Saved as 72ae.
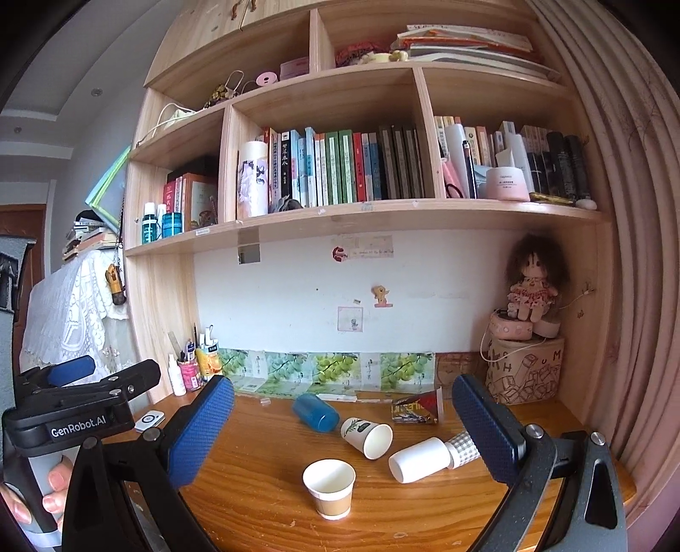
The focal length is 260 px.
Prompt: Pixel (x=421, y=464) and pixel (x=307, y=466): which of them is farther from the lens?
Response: pixel (x=307, y=466)

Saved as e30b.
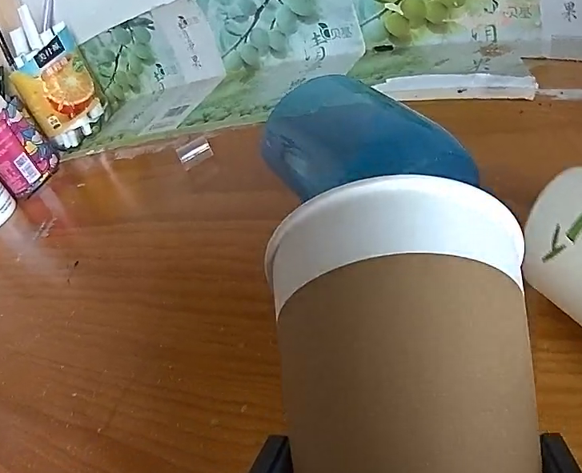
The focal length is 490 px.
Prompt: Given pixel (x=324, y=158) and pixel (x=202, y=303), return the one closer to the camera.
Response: pixel (x=324, y=158)

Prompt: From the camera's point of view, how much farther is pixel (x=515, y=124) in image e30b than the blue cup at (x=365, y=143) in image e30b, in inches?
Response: 2.6

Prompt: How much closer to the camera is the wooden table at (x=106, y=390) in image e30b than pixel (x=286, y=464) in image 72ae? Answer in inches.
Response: 7.0

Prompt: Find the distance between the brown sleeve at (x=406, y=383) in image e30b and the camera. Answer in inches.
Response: 3.4

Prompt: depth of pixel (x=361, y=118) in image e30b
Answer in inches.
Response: 8.3

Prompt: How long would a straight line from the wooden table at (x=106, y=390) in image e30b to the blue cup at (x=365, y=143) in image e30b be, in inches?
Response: 7.0

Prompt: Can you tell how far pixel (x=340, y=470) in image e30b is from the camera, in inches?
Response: 3.4

